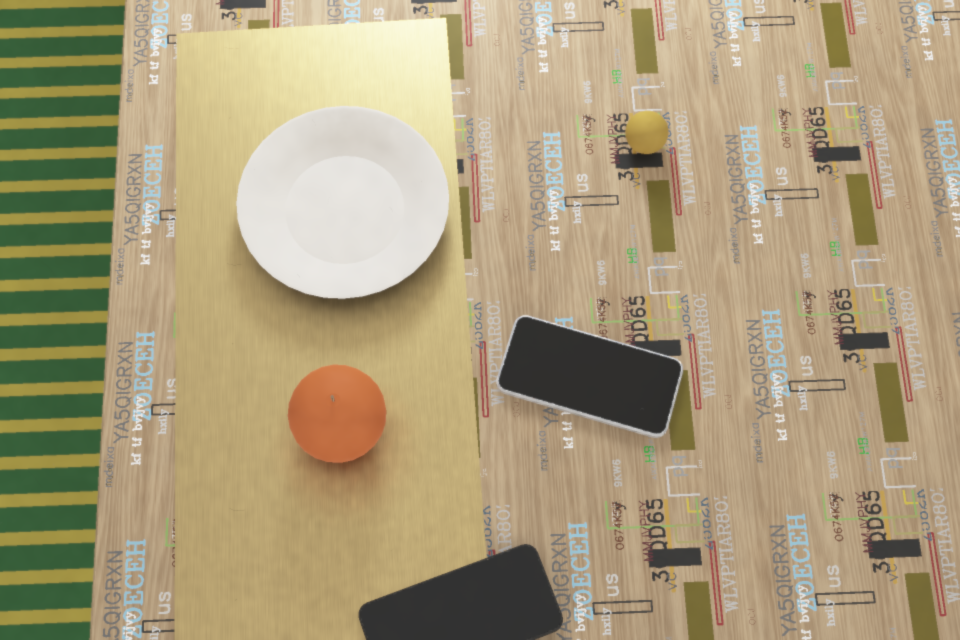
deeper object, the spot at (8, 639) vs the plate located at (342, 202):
the spot at (8, 639)
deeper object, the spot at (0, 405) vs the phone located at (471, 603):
the spot at (0, 405)
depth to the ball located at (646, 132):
4.1 feet
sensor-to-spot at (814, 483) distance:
3.9 feet
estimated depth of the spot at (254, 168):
4.1 feet
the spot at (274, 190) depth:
4.2 feet
